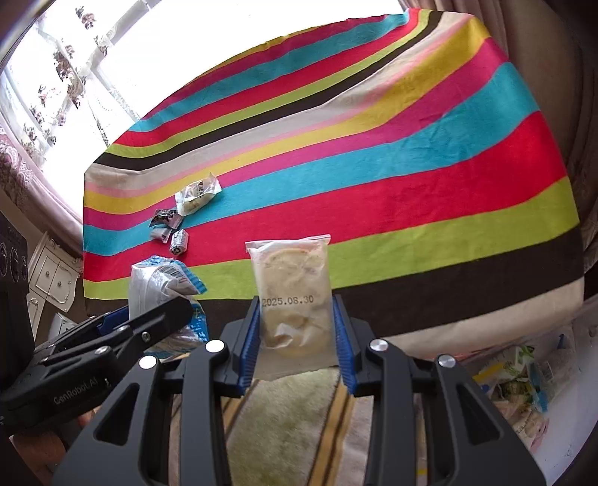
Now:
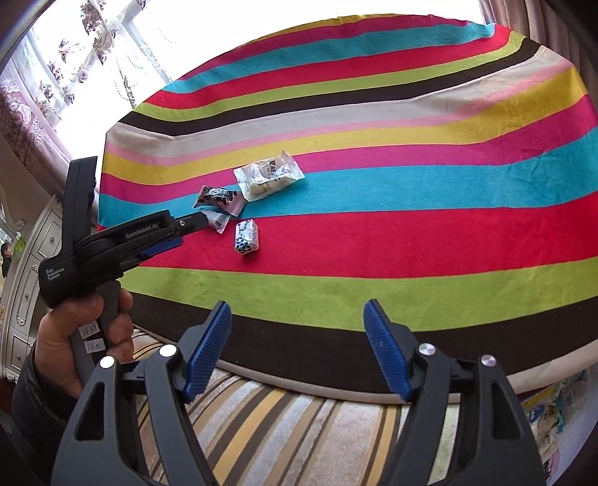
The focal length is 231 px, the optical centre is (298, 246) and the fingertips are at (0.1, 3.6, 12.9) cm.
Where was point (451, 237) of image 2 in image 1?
[325, 214]
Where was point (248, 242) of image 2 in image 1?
[177, 245]
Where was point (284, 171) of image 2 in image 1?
[210, 188]
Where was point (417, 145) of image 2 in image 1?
[317, 144]
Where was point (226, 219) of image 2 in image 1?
[169, 232]
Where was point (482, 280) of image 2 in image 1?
[351, 246]
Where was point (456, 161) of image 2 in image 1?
[348, 149]
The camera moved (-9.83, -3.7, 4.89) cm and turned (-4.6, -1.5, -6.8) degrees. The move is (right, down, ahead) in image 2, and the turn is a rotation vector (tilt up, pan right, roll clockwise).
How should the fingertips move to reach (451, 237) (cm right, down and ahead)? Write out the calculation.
Match in image 1: (325, 214)
Lens distortion: too large to triangulate
Depth by eye ≈ 17.1 cm
Right of the camera ≈ 13.5 cm
Down from the camera ≈ -0.8 cm
Offset = (right, down, depth) − fingertips = (13.5, -0.8, 17.1) − (0.1, 3.6, 12.9) = (13.4, -4.4, 4.2) cm
Would closing now pinch that exact spot? no
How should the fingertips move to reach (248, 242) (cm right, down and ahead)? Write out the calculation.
Match in image 1: (177, 245)
Lens distortion: too large to triangulate
Depth by eye ≈ 22.3 cm
Right of the camera = (x − centre x) × depth / focal length = (248 − 298) × 22.3 / 231 = -4.8 cm
Down from the camera = (y − centre y) × depth / focal length = (242 − 246) × 22.3 / 231 = -0.4 cm
Offset = (right, down, depth) − fingertips = (-4.8, -0.4, 22.3) − (0.1, 3.6, 12.9) = (-4.9, -4.0, 9.4) cm
Would closing now pinch that exact spot? no
